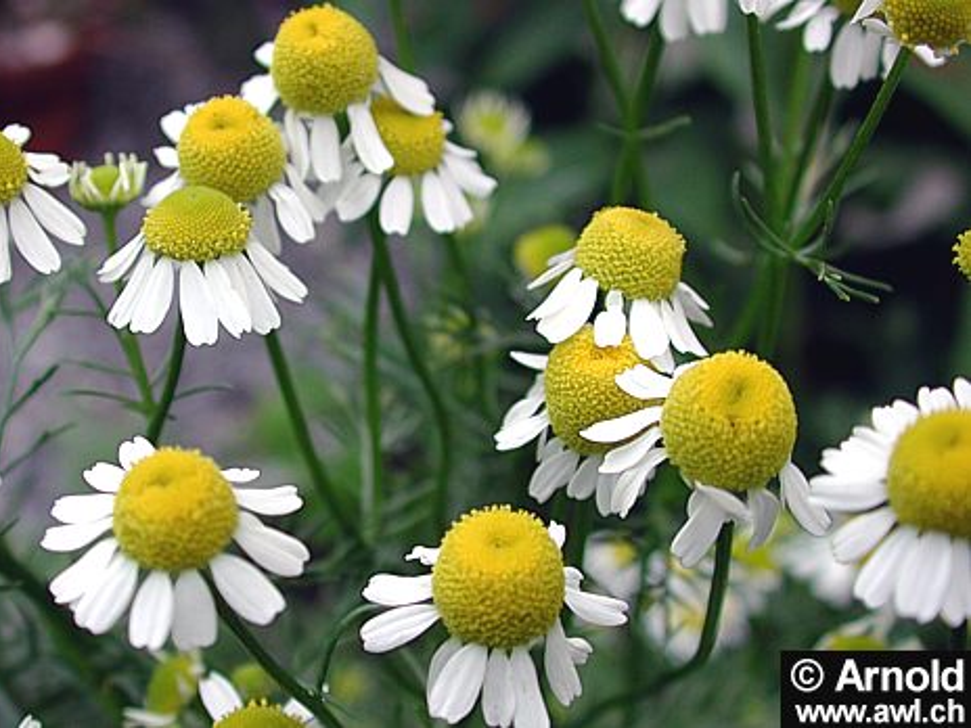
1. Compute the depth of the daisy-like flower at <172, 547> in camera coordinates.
approx. 17.5 cm
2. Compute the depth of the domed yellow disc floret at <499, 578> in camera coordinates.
approx. 17.8 cm
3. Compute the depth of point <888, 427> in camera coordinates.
approx. 17.8 cm
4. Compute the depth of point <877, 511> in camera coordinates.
approx. 17.8 cm
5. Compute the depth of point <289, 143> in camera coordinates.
approx. 21.4 cm
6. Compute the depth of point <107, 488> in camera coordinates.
approx. 18.1 cm
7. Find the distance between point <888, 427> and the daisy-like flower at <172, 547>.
approx. 5.3 cm
